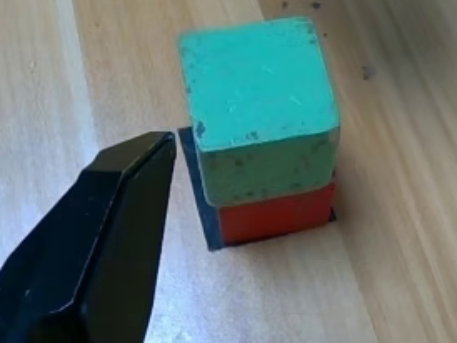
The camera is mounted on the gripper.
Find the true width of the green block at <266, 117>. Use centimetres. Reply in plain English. The width across the green block at <266, 117> works out to 4.1 cm.
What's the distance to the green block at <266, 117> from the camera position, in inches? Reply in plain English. From the lens, the green block at <266, 117> is about 7.4 in away.
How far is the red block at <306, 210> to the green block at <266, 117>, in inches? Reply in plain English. The green block at <266, 117> lies at a distance from the red block at <306, 210> of about 2.0 in.
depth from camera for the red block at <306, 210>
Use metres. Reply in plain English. From where the picture was taken, the red block at <306, 210> is about 0.226 m away.
